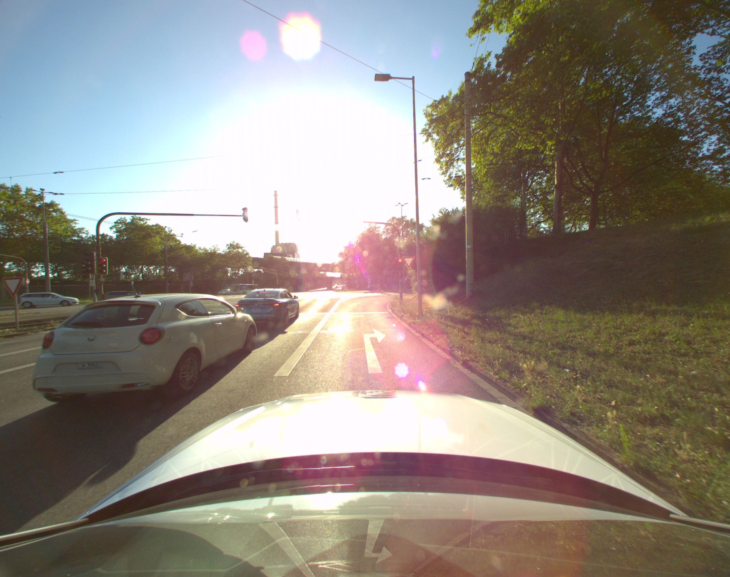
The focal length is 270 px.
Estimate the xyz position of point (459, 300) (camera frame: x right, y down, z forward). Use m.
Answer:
(4.41, 0.66, 13.43)

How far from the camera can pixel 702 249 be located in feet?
26.3

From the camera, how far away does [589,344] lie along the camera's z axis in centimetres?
514

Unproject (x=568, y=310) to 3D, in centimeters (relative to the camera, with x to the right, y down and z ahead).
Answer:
(525, 63, 723)

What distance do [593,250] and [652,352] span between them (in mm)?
10126

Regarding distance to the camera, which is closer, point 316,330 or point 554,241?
point 316,330

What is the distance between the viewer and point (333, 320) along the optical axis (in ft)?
39.2

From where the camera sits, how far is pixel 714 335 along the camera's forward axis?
4.23 m

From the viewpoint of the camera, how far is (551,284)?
10.5 meters

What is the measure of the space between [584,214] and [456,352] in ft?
135

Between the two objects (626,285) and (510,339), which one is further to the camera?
(626,285)

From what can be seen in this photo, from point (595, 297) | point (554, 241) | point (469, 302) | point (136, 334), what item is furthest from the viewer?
point (554, 241)

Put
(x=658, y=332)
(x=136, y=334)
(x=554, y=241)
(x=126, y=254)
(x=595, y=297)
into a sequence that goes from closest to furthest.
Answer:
(x=136, y=334) < (x=658, y=332) < (x=595, y=297) < (x=554, y=241) < (x=126, y=254)

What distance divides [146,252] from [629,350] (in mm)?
80172

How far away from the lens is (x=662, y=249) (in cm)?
928

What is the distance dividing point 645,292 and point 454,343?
16.7ft

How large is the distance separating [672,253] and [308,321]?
1295 centimetres

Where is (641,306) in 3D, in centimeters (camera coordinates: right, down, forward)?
(617, 45, 621)

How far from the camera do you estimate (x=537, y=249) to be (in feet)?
55.9

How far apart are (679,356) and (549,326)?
8.58 ft

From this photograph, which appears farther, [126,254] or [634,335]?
[126,254]

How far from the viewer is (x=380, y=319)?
1205 cm

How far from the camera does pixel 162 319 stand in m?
3.82
